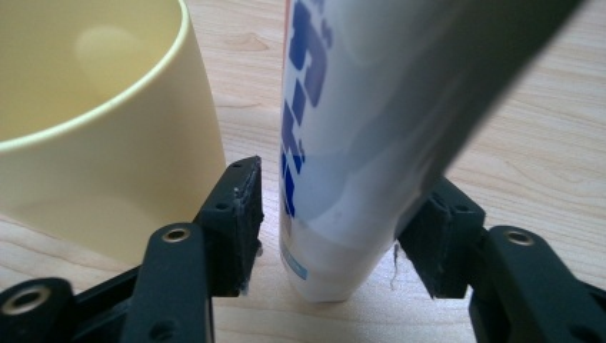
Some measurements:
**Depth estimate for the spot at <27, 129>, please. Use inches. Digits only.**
4.8

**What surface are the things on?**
They are on a light surface with a wood-grain pattern.

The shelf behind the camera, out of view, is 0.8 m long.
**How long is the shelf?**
The shelf is 0.8 m long.

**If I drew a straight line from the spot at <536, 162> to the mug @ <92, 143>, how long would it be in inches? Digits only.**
8.6

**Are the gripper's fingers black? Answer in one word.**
Yes

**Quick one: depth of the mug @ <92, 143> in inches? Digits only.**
2.8

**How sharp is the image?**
Slightly soft, with blur close to the camera.

